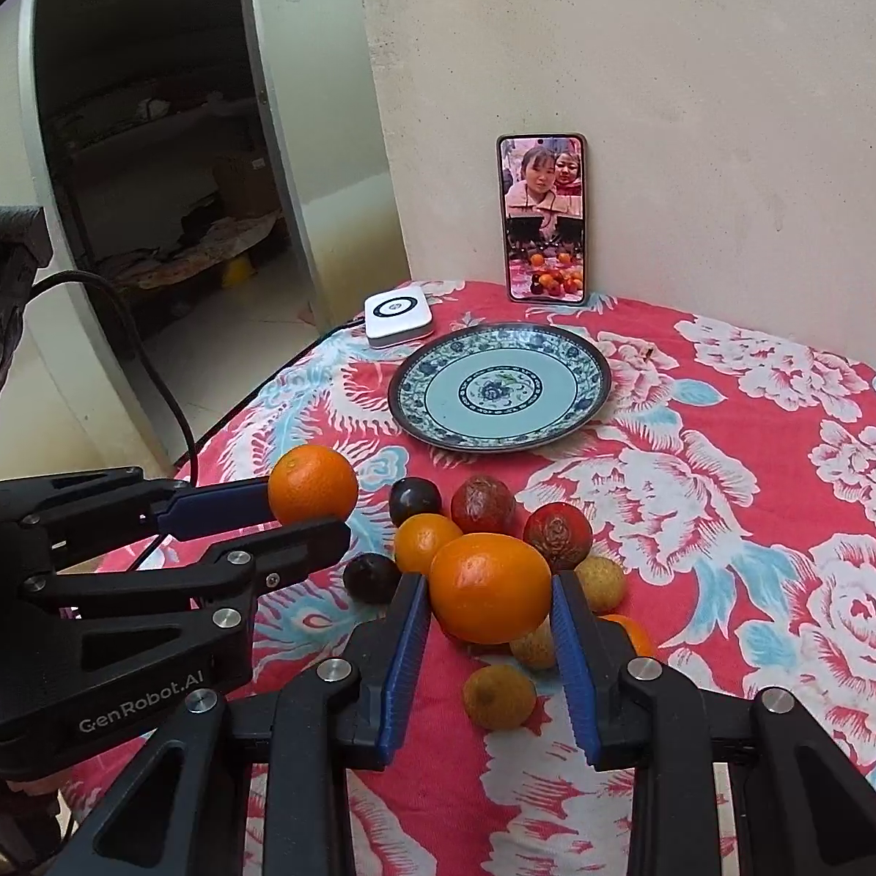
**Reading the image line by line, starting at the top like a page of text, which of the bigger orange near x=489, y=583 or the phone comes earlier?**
the phone

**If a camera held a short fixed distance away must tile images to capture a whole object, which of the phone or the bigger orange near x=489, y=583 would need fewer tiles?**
the bigger orange

